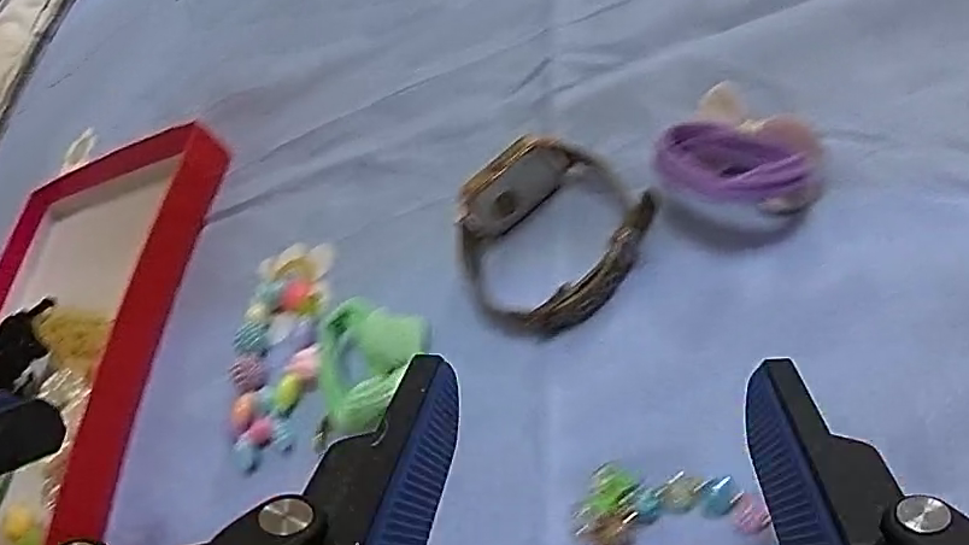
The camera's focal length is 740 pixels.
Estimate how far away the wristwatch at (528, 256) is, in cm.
24.3
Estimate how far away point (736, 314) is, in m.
0.194
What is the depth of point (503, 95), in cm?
28.6
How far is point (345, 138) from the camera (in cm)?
31.8
